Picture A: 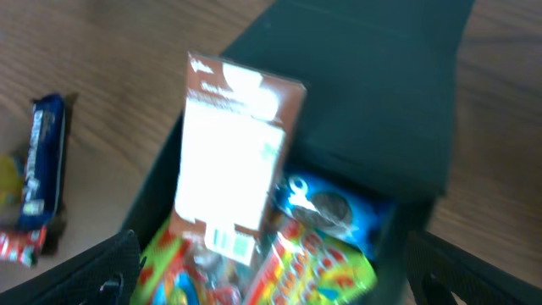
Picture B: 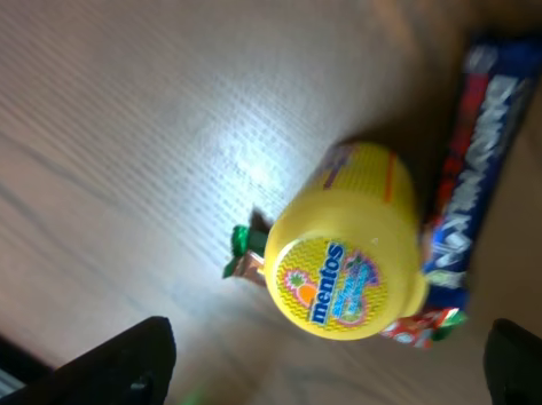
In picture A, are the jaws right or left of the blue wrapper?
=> right
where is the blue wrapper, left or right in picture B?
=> right
